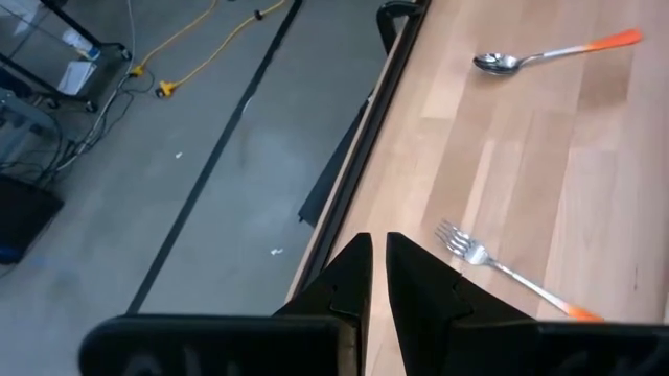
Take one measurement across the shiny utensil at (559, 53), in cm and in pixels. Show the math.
Actual size ≈ 20.6 cm
Edges: (478, 67), (639, 40)
Size in the image = √((639 − 478)² + (67 − 40)²) = 163 px
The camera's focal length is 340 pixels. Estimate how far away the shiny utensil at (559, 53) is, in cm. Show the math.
Depth = focal length × actual size / size in the image = 340 × 20.6 / 163 = 43.0 cm
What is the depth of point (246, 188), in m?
1.715
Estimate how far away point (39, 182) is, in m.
2.343
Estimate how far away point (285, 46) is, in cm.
213.1
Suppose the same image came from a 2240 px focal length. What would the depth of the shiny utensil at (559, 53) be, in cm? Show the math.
Depth = focal length × actual size / size in the image = 2240 × 20.6 / 163 = 283.1 cm
